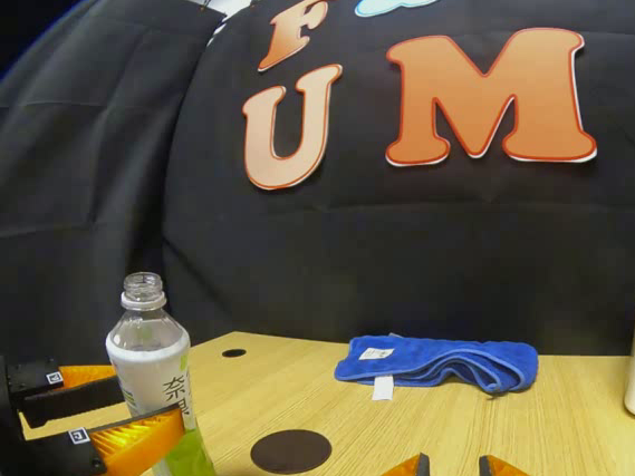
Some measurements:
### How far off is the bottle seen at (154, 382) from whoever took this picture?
~19 cm

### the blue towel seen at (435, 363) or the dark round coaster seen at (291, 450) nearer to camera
The dark round coaster

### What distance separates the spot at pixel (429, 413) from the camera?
~38 cm

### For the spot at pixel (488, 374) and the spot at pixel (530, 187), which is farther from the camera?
The spot at pixel (530, 187)

